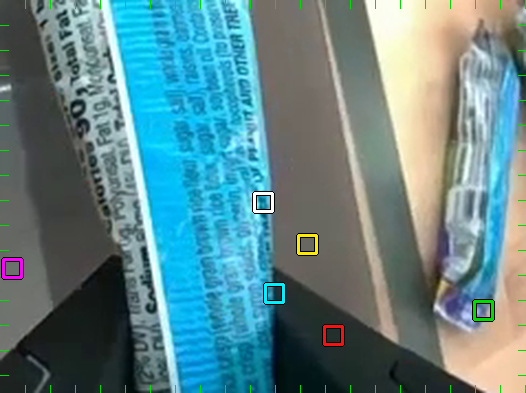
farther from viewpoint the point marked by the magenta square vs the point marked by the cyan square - the point marked by the magenta square
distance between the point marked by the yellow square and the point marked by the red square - 0.19m
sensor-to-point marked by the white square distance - 0.09m
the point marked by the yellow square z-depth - 0.28m
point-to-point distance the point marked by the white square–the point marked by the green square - 0.26m
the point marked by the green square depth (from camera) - 0.33m
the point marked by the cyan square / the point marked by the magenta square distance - 0.12m
